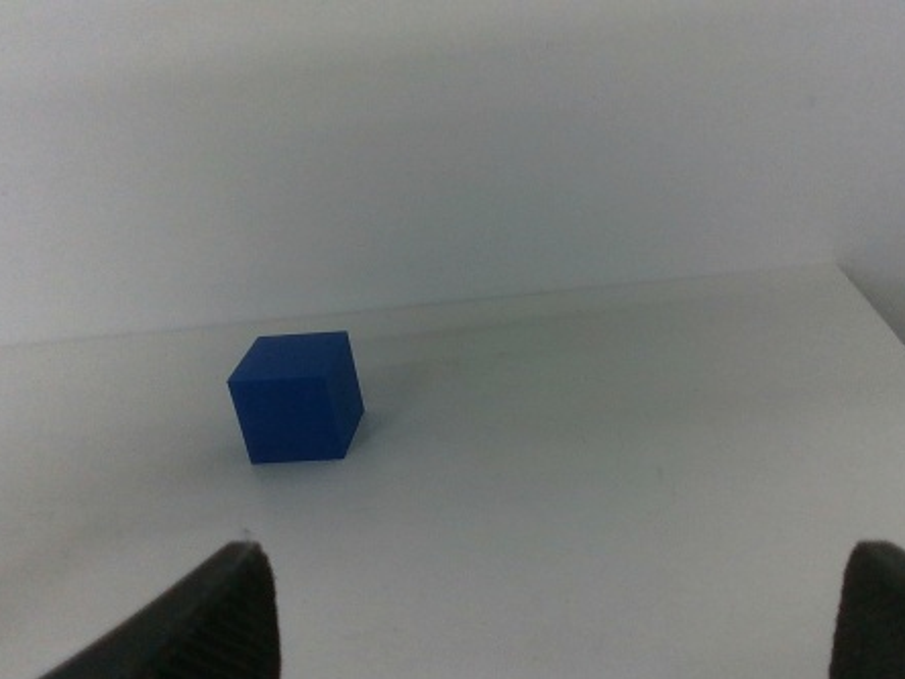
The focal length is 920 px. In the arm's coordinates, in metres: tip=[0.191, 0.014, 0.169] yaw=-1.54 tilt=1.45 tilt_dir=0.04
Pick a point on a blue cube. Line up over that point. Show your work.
Blue cube: at (292, 384)
Where the gripper would land: below the picture
Error right in the picture ≈ -0.126 m
Error up in the picture ≈ 0.316 m
Picture right, in the arm's axes = (cos(yaw), sin(yaw)) = (cos(-1.54), sin(-1.54)) = (0.031, -1.000)
Picture up, in the arm's axes = (-sin(yaw), cos(yaw)) = (1.000, 0.031)
Move = error right * picture right + error up * picture up = -0.126 * (0.031, -1.000) + 0.316 * (1.000, 0.031) = (0.312, 0.136) m
New position = tip + move = (0.191, 0.014) + (0.312, 0.136) = (0.503, 0.150) m
Distance to move = sqrt(0.312^2 + 0.136^2) = 0.340 m
Lined up before moving (within 0.02 m)? 0.340 >= 0.02, so no
